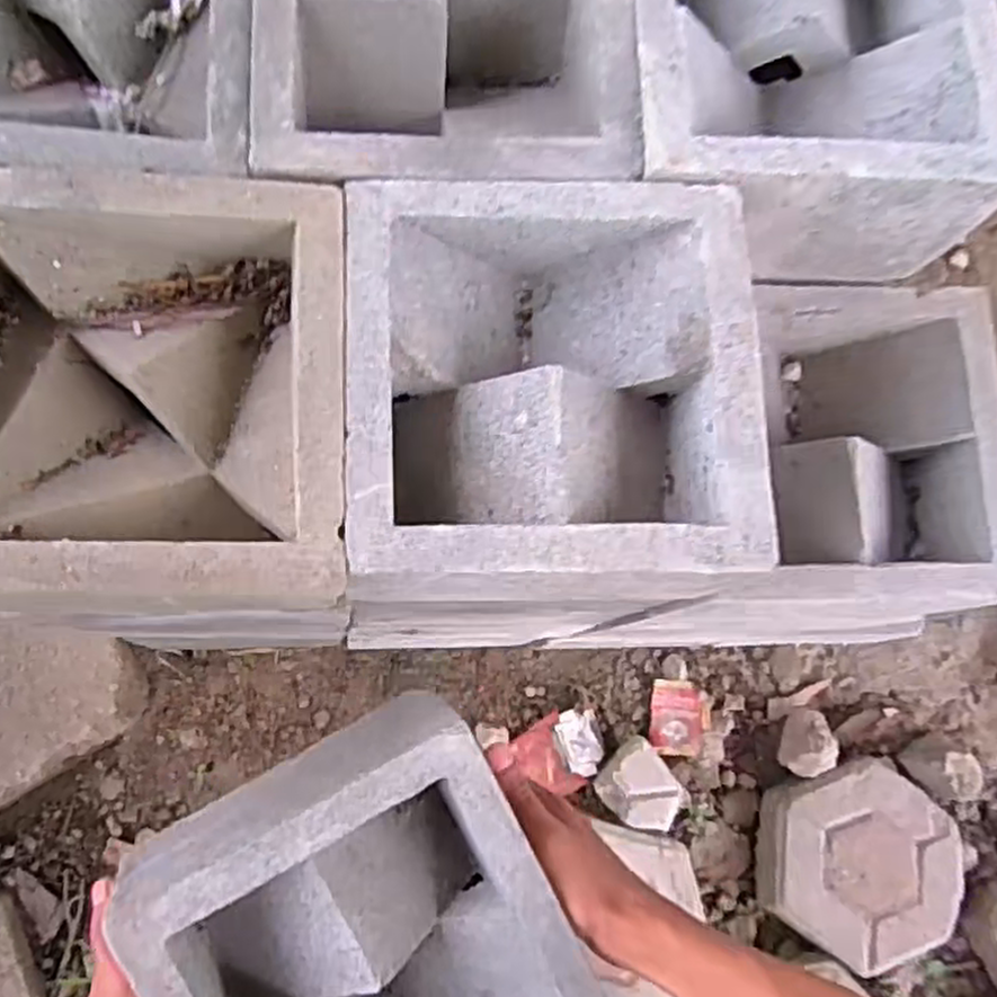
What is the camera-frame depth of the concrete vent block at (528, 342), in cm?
43.8
